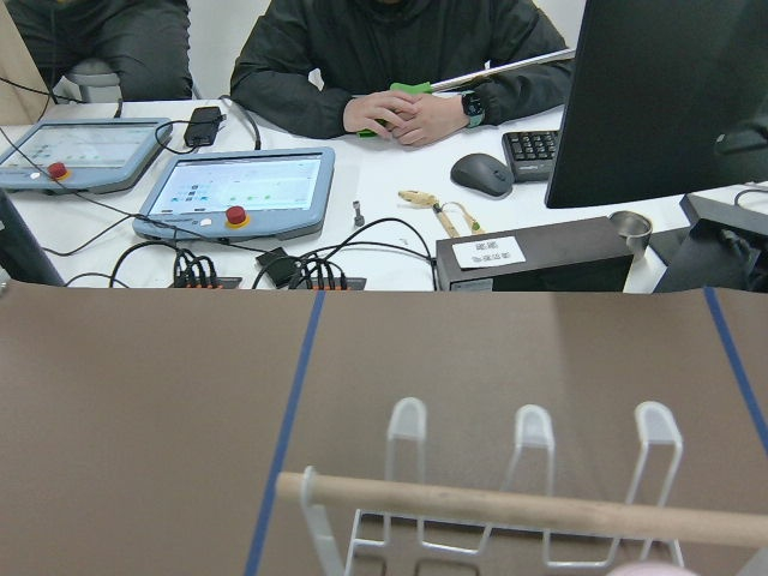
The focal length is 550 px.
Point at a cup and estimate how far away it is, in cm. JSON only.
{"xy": [633, 227], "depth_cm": 73.3}
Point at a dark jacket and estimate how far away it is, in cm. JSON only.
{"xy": [366, 45], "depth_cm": 107.6}
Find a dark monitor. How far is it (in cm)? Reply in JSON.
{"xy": [665, 119], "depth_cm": 55.7}
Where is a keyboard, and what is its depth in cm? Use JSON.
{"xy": [529, 150], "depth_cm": 93.7}
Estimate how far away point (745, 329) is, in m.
0.525
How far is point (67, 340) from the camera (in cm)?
58.3
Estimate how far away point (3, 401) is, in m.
0.533
